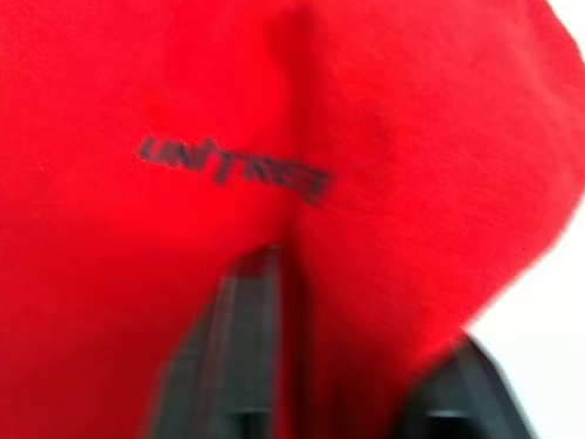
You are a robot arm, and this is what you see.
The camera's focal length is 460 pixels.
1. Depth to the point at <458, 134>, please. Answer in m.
Somewhere near 0.074 m.
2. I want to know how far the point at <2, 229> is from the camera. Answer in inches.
Around 3.8 in.
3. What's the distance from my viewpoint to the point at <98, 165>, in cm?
The depth is 10.1 cm.
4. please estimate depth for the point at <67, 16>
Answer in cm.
Somewhere near 10.8 cm.
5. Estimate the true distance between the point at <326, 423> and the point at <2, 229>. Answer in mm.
Estimated: 78 mm.
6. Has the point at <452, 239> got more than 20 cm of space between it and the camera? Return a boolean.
False
